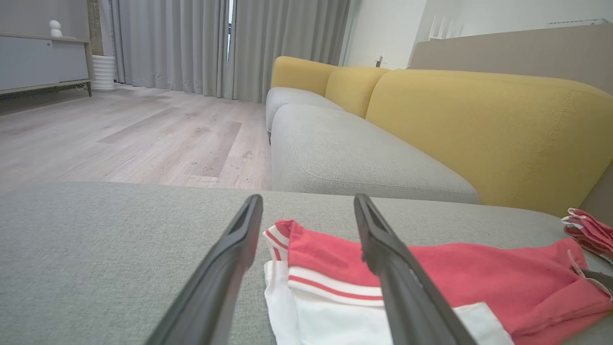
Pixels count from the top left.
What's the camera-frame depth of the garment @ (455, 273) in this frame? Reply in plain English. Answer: It's 22.6 cm away.
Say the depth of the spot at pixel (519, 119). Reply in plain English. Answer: Close to 62.6 cm.
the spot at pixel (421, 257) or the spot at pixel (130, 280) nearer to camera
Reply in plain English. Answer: I'd say the spot at pixel (130, 280).
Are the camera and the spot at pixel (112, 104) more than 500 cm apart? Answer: No.
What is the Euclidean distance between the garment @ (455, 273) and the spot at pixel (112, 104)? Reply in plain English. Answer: That's roughly 273.2 cm.
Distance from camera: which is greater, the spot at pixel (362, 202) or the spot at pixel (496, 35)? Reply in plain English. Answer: It would be the spot at pixel (496, 35).
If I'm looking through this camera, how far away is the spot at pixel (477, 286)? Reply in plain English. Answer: 21.2 cm from the camera.
